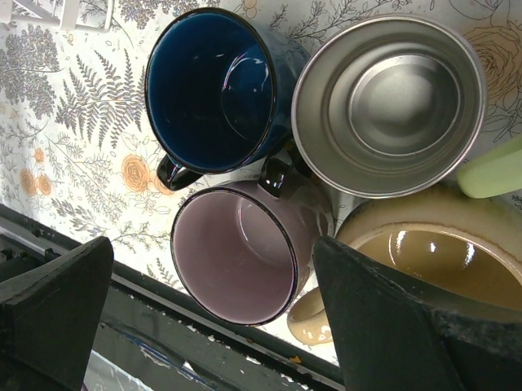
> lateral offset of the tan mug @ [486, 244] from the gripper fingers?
0.108 m to the right.
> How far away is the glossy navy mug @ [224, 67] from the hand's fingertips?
About 0.162 m.
